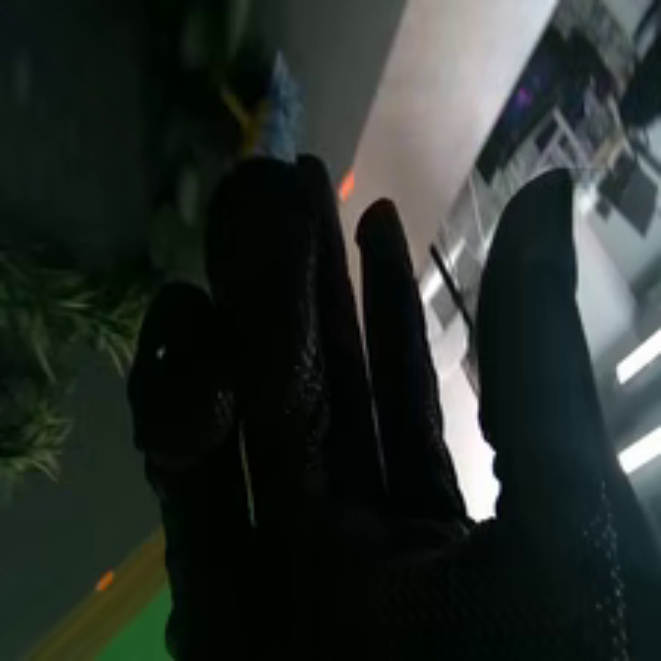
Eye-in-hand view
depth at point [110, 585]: 27 centimetres.
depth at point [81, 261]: 12 centimetres.
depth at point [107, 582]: 27 centimetres.
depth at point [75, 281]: 12 centimetres.
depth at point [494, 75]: 30 centimetres.
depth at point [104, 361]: 15 centimetres.
